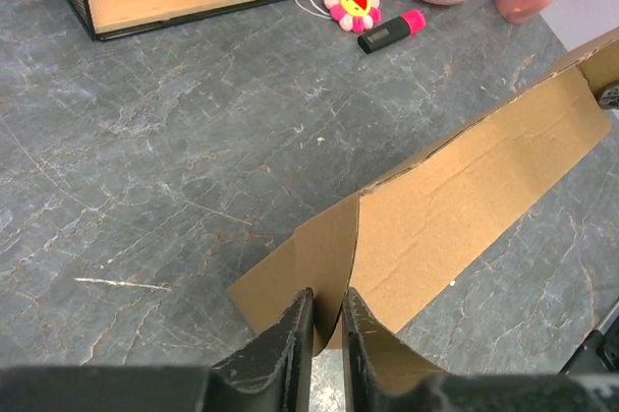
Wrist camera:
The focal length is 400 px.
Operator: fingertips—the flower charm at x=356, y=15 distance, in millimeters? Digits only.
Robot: 435
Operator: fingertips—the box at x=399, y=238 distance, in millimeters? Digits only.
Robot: 54
